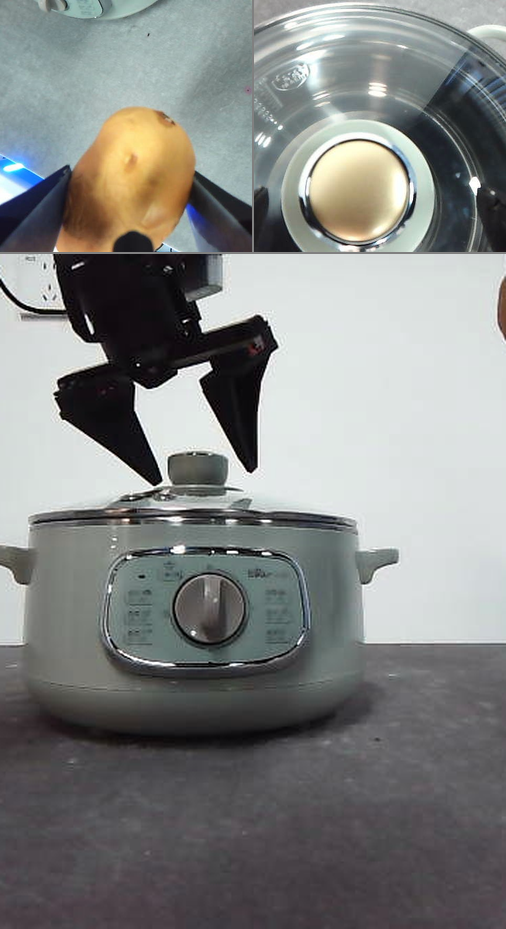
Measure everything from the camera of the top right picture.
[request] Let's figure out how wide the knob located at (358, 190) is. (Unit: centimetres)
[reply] 4.0 centimetres
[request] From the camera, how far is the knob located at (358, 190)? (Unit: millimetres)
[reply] 124 millimetres
